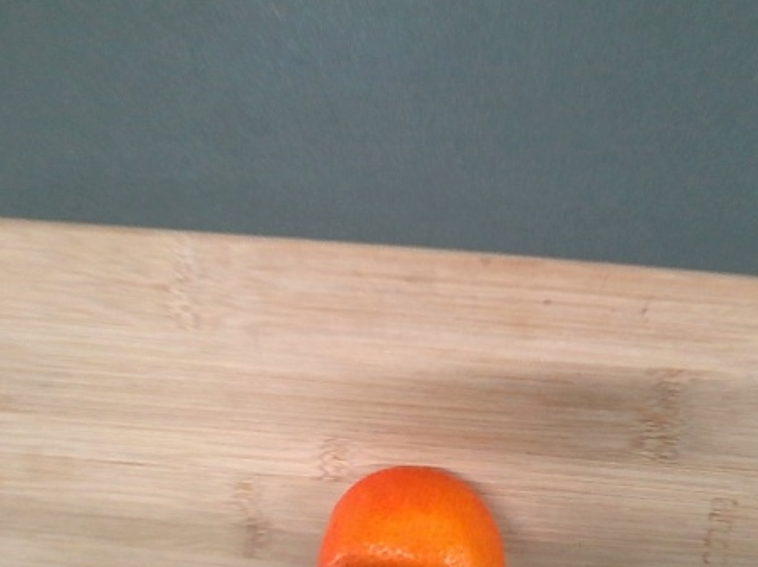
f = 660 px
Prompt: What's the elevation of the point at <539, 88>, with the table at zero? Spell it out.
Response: Zero centimetres.

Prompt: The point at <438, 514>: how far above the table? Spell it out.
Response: Five centimetres.

